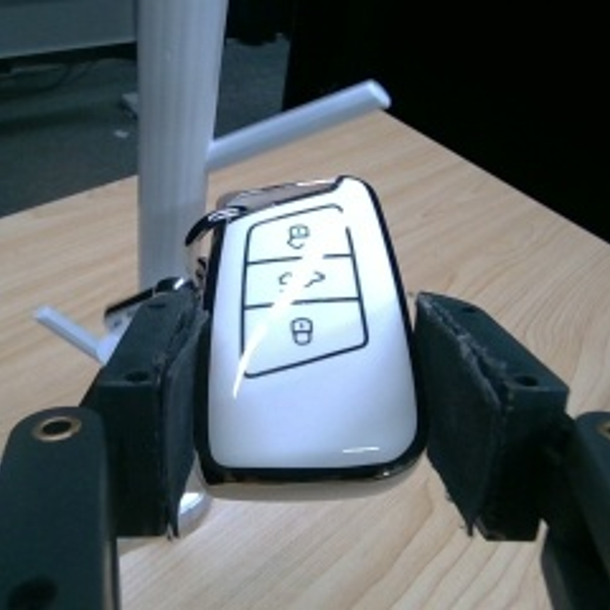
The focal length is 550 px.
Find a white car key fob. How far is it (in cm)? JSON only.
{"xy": [308, 420], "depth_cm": 8.7}
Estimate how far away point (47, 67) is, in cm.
199.5
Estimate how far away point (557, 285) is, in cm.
43.6
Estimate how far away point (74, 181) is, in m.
1.55
